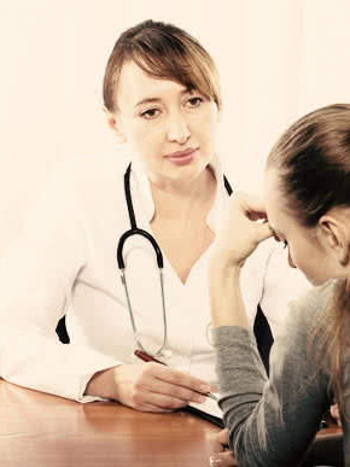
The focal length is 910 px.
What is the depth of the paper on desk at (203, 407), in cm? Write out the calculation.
Endpoints: (187, 406), (219, 406)
Real size ≈ 5.5 cm
Size in the image = 219 − 187 = 32 px
Distance = focal length × real size / size in the image = 910 × 5.5 / 32 = 156.4 cm
